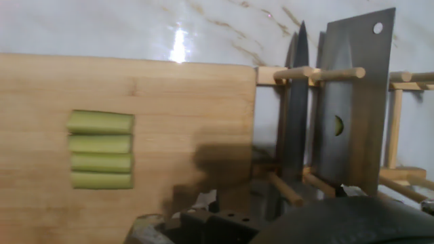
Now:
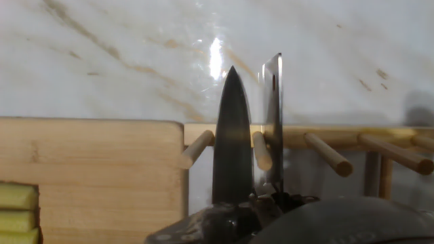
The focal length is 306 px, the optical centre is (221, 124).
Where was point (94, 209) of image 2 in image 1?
[182, 135]
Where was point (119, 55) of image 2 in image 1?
[202, 11]
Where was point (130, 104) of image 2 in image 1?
[209, 52]
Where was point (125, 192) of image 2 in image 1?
[208, 121]
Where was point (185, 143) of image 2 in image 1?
[259, 81]
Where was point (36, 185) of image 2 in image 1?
[134, 115]
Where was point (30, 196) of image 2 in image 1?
[132, 122]
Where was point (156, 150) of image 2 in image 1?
[235, 87]
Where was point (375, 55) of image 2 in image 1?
hidden
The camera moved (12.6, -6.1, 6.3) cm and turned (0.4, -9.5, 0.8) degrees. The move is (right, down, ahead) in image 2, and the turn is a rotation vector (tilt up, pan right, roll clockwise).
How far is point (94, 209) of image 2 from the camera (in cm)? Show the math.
Same point in image 1: (182, 135)
Lens distortion: small
Corrected for the turn = (182, 135) rotated by (-0.4, 9.5, -0.8) degrees = (233, 137)
Shift in x = 233 − 94 = 139 px
Pixels from centre = 233 − 221 = 12 px
Depth = (focal length × move right − pixels from centre × move ahead) ÷ shift = (306 × 12.6 − 12 × 6.3) ÷ 139 = (3855.6 − 75.6) ÷ 139 = 3780 ÷ 139 = 27.2 cm
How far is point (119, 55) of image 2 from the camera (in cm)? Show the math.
Same point in image 1: (202, 11)
Lens distortion: small
Corrected for the turn = (202, 11) rotated by (-0.4, 9.5, -0.8) degrees = (251, 13)
Shift in x = 251 − 119 = 132 px
Pixels from centre = 251 − 221 = 30 px
Depth = (focal length × move right − pixels from centre × move ahead) ÷ shift = (306 × 12.6 − 30 × 6.3) ÷ 132 = (3855.6 − 189) ÷ 132 = 3666.6 ÷ 132 = 27.8 cm
